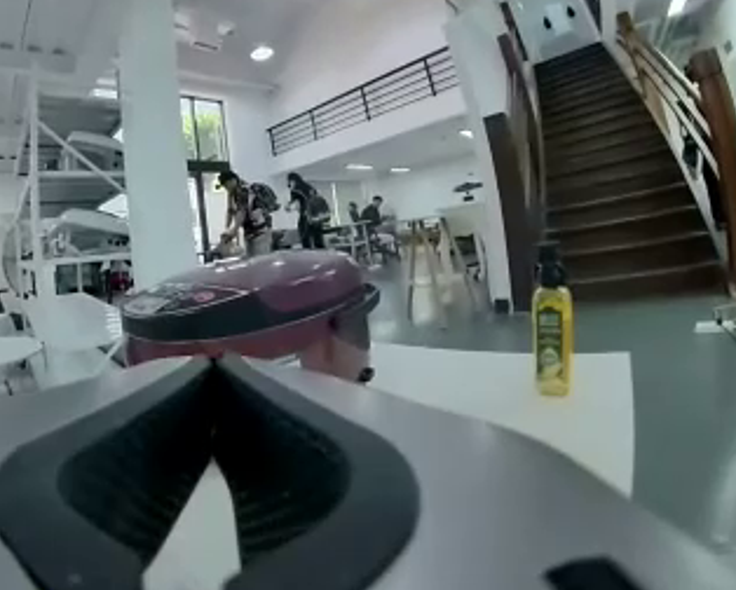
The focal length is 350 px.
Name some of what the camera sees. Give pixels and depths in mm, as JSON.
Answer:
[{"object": "rice cooker", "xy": [254, 307], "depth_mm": 372}]

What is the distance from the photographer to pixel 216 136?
7069 millimetres

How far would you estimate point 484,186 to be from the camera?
2502mm

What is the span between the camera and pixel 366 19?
20.601ft

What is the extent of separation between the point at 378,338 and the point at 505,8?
240.20 inches

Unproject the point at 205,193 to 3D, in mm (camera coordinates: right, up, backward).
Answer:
(-3623, 2236, -7262)

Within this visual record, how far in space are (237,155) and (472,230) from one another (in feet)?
21.500

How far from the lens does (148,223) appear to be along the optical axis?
4.519ft

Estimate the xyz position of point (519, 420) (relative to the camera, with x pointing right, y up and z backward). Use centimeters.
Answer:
(20.0, -16.6, -50.0)

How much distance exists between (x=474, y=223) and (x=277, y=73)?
750.5 centimetres

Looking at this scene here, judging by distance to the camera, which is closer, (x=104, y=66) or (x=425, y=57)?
(x=104, y=66)

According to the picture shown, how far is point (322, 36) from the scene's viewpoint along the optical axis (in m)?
6.863

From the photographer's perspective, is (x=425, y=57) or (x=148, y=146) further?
(x=425, y=57)

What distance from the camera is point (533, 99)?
13.993 ft

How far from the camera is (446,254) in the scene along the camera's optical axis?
117.27 inches

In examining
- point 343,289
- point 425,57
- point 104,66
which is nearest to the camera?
point 343,289

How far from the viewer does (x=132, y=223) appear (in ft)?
4.517

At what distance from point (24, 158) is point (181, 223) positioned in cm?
164.1
